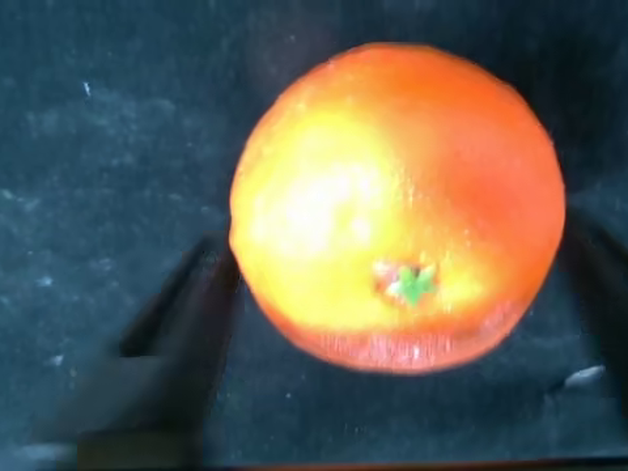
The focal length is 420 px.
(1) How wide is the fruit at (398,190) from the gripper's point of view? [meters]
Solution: Approximately 0.066 m.
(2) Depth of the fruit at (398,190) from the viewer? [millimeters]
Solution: Approximately 71 mm.
